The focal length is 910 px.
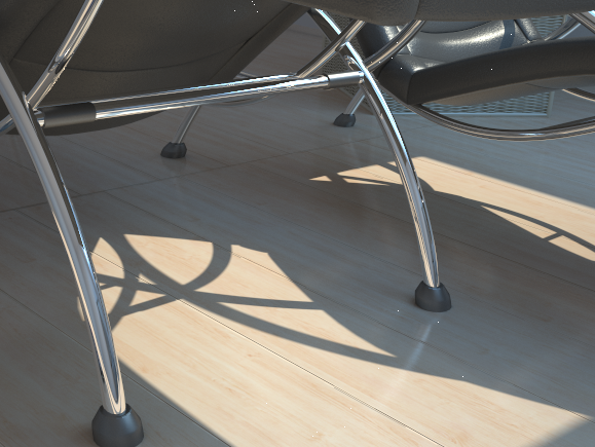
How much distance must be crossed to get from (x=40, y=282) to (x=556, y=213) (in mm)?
1385

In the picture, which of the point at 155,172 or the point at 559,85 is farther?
the point at 155,172

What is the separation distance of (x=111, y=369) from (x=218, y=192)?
1160 millimetres

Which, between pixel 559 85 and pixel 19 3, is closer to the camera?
pixel 19 3

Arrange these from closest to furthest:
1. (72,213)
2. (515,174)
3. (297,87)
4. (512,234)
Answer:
(72,213)
(297,87)
(512,234)
(515,174)

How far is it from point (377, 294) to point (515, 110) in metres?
1.93

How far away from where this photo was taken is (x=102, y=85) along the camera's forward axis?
1.73 meters

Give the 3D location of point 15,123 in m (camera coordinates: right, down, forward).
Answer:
(-0.41, -0.15, 1.33)

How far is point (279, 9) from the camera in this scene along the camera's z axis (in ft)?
5.90

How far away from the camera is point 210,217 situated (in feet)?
7.33

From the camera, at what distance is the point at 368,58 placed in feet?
6.91

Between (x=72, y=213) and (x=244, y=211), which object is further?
(x=244, y=211)

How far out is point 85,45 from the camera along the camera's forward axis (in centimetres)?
156

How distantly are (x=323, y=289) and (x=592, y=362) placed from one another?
54cm

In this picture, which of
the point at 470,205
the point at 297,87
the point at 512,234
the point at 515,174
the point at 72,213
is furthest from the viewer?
the point at 515,174

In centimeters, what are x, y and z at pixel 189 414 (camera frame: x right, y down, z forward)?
(-17, 29, 140)

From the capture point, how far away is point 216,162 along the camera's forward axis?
2.68 m

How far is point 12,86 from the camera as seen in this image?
1343mm

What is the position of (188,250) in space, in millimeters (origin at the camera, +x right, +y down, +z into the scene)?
(-243, 59, 2026)

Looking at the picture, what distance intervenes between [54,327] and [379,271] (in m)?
0.72

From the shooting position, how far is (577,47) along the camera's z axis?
1780 millimetres

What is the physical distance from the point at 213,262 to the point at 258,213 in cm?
35

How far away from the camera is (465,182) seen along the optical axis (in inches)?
105
